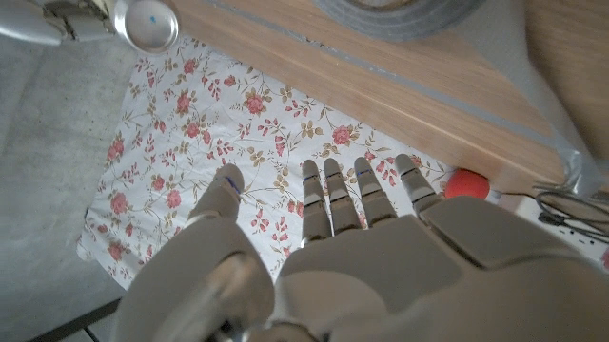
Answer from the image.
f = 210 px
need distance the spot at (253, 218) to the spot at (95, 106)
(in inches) 33.2 inches
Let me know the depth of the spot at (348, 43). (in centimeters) 29.1 centimeters
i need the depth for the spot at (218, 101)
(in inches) 26.5 inches
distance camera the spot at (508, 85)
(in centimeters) 21.2 centimeters
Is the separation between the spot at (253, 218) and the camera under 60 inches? yes
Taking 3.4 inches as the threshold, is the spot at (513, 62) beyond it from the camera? yes
